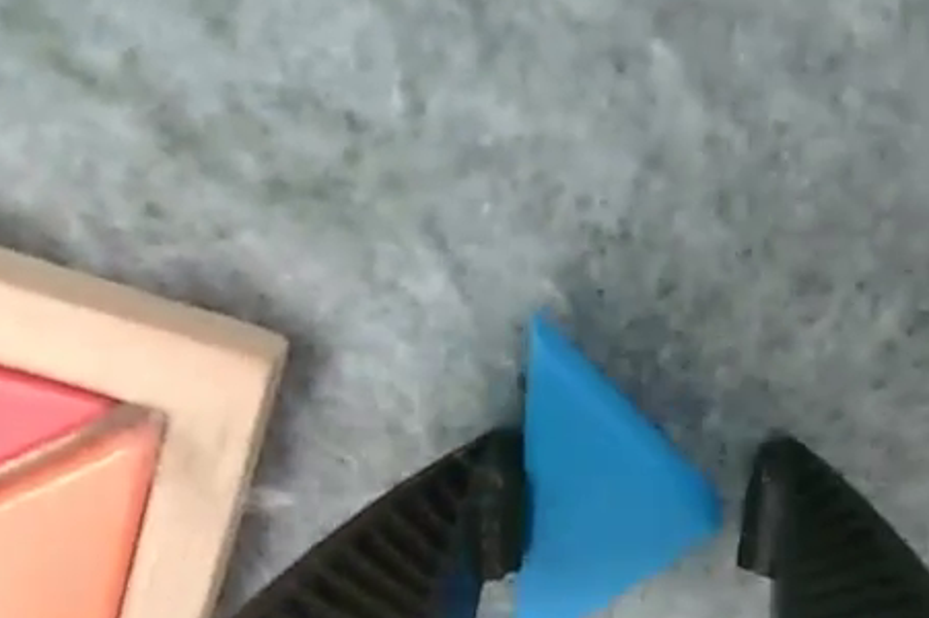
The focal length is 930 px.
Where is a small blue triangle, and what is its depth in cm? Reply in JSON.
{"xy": [623, 505], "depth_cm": 11.2}
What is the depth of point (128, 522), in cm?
11.1
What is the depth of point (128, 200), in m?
0.106
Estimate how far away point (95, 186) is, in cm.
10.5
